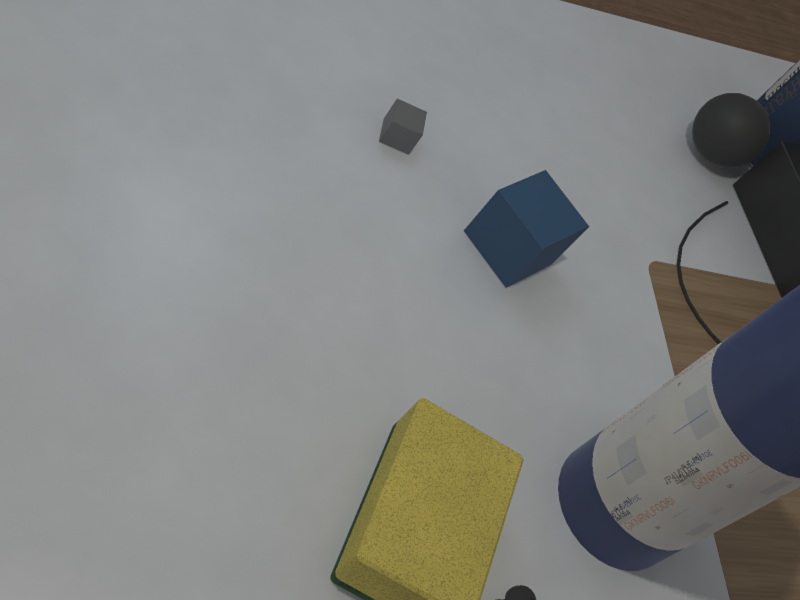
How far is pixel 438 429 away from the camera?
2.111 feet

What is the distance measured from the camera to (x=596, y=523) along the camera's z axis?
2.224ft

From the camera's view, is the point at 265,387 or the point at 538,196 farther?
the point at 538,196

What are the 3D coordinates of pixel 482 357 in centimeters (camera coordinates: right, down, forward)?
(5.5, 3.8, 73.9)

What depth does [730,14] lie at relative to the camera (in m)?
2.98

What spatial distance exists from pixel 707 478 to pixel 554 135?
1.212 ft

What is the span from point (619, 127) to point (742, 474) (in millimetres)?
418

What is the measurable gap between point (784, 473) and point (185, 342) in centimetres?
34.0

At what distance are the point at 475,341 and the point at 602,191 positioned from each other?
21.0 centimetres

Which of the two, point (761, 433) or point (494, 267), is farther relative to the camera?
point (494, 267)

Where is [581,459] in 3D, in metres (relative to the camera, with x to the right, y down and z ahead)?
(0.114, 0.100, 0.696)

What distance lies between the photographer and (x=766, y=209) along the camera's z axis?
92.4 cm

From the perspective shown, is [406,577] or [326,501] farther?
[326,501]

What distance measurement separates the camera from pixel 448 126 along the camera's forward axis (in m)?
0.84

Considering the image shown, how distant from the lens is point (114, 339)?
2.061 feet

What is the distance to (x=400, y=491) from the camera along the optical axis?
61.1cm

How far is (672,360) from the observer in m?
0.81
